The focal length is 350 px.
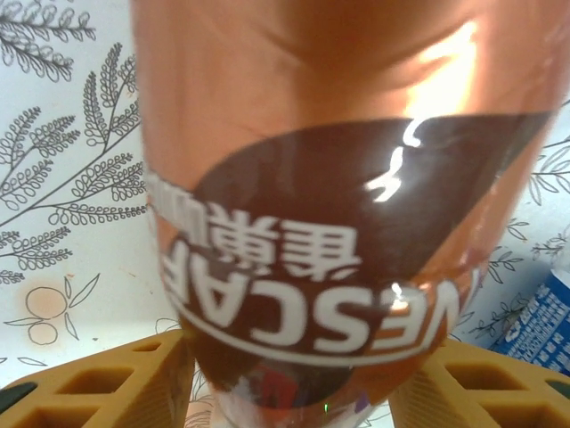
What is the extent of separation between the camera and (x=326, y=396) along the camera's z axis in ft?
0.200

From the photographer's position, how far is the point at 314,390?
2.37 inches

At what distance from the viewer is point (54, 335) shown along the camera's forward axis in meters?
0.106

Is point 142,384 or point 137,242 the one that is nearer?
point 142,384

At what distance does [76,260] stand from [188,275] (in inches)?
2.26

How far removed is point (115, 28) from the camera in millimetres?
80

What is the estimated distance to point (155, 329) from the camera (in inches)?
4.22

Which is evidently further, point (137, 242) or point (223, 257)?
point (137, 242)

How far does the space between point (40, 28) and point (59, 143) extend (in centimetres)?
2.6

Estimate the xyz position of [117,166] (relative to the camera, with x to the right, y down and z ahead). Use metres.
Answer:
(-0.042, -0.012, 0.090)

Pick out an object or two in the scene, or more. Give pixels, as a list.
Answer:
- brown bottle (329, 223)

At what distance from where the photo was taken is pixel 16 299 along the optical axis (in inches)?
3.97

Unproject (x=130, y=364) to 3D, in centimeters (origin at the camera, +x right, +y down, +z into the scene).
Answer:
(-3.1, 3.1, 7.1)

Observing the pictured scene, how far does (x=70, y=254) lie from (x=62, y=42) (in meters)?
0.054

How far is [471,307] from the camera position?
11.2 centimetres

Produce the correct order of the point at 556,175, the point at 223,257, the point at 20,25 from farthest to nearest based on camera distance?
the point at 556,175, the point at 20,25, the point at 223,257

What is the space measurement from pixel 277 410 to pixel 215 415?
0.067 m

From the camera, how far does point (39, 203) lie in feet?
0.302
